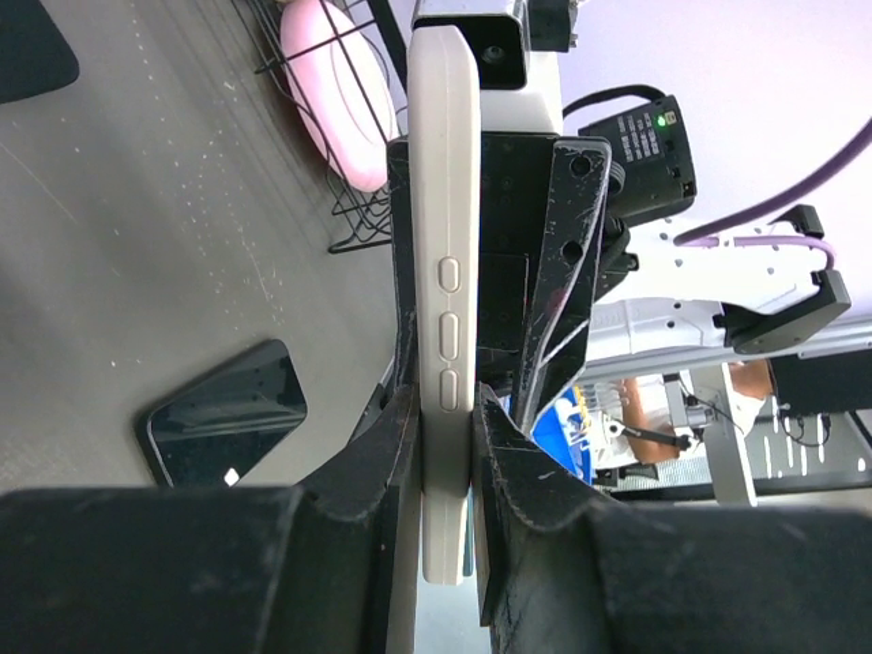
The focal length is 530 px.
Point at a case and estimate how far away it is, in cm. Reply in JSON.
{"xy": [443, 206], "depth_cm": 10.2}
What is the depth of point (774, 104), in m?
0.676
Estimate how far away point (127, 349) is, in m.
0.302
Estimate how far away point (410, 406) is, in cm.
12.2
